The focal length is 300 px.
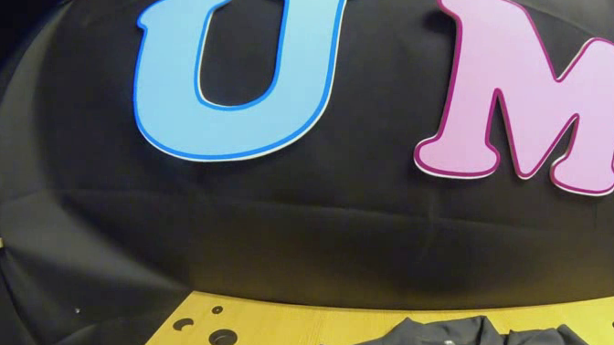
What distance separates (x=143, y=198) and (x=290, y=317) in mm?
364

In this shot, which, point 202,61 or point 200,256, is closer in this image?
point 202,61

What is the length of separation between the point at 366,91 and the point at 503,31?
0.664 feet

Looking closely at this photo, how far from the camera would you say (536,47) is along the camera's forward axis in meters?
0.265

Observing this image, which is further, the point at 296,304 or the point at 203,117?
the point at 296,304

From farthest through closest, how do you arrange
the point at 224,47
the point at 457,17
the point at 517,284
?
the point at 517,284, the point at 224,47, the point at 457,17

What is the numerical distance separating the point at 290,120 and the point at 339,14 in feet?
0.542

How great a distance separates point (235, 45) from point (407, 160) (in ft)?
0.939

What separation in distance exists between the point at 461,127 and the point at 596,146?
224 mm

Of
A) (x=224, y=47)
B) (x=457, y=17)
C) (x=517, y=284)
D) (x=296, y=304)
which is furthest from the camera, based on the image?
(x=296, y=304)

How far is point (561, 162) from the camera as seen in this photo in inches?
11.68

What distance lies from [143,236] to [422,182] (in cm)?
50.1

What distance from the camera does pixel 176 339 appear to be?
42.2cm

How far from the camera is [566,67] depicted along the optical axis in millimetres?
259

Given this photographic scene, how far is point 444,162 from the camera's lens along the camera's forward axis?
34.2 cm

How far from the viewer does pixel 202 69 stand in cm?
35.8

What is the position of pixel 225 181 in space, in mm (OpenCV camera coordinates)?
(-117, 9, 408)

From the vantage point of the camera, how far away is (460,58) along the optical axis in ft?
0.985

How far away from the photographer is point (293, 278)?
18.98 inches

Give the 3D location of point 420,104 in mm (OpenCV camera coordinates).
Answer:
(131, -100, 332)

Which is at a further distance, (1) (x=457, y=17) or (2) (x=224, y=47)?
(2) (x=224, y=47)

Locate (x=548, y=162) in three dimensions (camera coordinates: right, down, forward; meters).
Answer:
(0.324, -0.036, 0.304)

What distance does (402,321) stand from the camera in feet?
1.395
